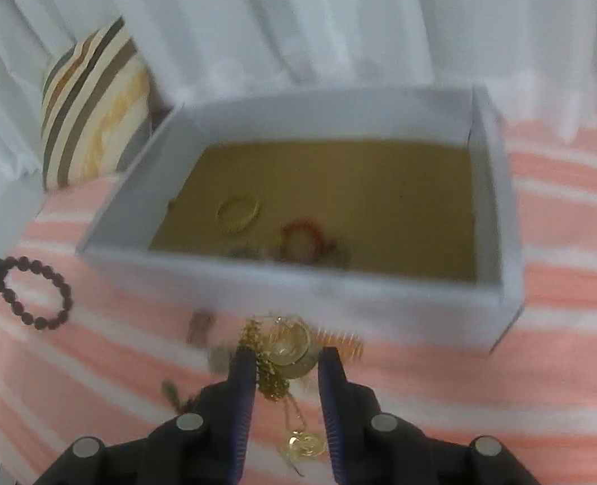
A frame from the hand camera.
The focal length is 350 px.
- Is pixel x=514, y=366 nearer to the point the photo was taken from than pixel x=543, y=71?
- Yes
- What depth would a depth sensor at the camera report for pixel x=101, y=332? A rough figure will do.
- Its depth is about 16 in.
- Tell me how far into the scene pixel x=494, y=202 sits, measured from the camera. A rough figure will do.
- Somewhere near 11 in.
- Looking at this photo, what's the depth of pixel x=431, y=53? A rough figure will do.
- It's roughly 16 in from the lens.
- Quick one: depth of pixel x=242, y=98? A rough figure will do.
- Somewhere near 19 in.
